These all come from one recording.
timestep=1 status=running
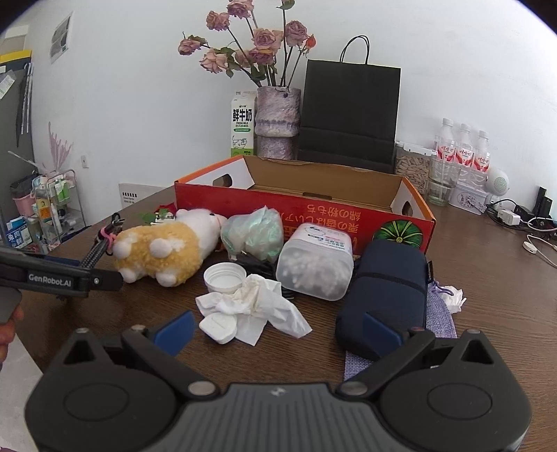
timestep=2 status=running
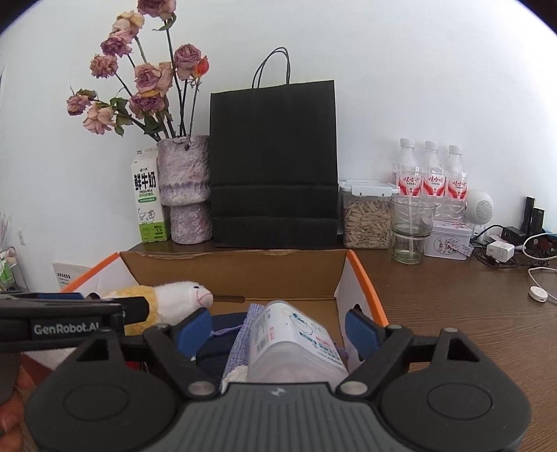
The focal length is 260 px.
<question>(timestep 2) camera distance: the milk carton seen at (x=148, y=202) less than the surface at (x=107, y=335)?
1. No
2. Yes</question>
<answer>1.</answer>
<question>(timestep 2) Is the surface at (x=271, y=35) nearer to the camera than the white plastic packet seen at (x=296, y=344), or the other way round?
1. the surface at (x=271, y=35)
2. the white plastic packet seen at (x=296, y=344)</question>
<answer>2.</answer>
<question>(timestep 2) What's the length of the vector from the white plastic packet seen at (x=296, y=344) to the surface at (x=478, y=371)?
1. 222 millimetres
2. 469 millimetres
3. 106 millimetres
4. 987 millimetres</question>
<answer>3.</answer>
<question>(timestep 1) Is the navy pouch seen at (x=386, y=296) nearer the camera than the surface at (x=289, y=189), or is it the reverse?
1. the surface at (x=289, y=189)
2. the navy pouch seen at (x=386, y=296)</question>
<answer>2.</answer>
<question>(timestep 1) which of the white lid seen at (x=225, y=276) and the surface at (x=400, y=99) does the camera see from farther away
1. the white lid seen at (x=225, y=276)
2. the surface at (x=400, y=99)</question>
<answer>2.</answer>
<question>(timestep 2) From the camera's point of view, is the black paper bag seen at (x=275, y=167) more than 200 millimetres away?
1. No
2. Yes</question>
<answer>2.</answer>
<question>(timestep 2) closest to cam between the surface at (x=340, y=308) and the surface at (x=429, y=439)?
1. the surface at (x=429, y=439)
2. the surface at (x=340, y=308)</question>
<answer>1.</answer>
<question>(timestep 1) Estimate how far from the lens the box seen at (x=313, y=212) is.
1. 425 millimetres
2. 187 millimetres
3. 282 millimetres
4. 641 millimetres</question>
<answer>3.</answer>
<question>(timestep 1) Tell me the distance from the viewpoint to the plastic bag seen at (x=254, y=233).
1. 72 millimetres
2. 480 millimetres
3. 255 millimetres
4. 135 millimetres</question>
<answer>3.</answer>
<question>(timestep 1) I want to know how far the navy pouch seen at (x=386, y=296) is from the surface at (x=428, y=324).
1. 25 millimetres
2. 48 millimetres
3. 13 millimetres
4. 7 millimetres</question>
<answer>2.</answer>
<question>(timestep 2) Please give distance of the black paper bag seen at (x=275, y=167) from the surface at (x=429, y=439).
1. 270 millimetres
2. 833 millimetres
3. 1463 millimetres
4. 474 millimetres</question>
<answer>4.</answer>
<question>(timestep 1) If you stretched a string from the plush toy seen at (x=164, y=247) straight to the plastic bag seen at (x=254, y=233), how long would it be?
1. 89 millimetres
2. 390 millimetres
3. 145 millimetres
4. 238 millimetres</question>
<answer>1.</answer>
